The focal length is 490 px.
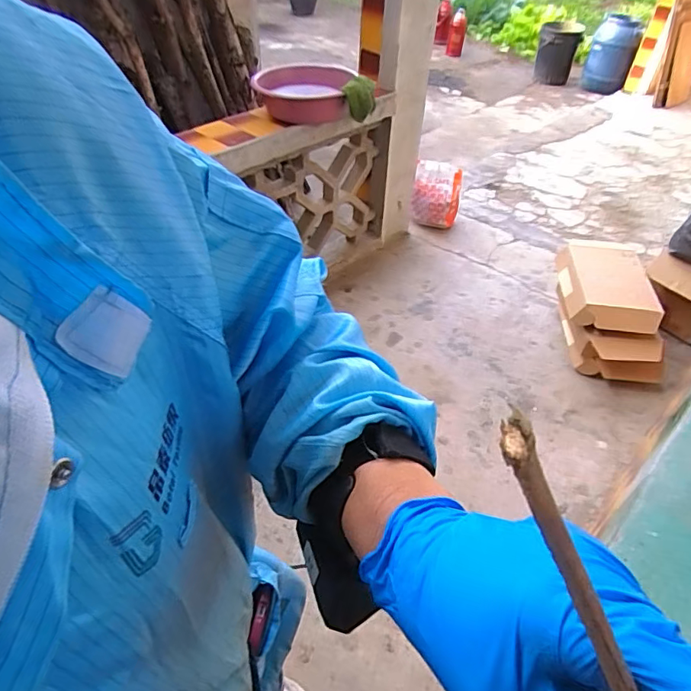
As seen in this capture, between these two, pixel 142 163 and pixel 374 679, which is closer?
pixel 142 163

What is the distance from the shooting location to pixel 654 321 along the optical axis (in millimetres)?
1625

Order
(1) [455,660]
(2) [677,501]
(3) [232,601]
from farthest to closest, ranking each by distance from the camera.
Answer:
1. (2) [677,501]
2. (3) [232,601]
3. (1) [455,660]

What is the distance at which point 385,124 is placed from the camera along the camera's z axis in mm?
1875

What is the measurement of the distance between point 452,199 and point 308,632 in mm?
1846

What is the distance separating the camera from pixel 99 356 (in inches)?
6.66

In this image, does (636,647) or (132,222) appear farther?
(132,222)

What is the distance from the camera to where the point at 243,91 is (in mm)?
1952

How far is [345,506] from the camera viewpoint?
0.25 m

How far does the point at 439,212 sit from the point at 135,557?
2328mm

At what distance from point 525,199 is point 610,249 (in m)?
0.91

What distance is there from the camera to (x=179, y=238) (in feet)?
0.74

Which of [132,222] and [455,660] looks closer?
[455,660]

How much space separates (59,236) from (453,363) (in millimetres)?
1770

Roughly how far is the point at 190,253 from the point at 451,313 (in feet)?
6.08

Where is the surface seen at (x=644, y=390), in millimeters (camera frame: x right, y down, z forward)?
(1059, 159, 1731)

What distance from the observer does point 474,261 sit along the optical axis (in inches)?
89.05

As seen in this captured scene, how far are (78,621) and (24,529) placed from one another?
0.06 meters

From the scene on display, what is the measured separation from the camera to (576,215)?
2.57m

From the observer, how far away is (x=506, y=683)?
16.5 centimetres

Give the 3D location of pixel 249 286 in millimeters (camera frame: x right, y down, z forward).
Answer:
(-55, -34, 286)

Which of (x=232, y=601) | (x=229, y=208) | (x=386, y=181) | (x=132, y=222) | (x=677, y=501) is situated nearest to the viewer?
(x=132, y=222)

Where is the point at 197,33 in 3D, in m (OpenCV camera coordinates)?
(-0.534, -1.132, 1.781)
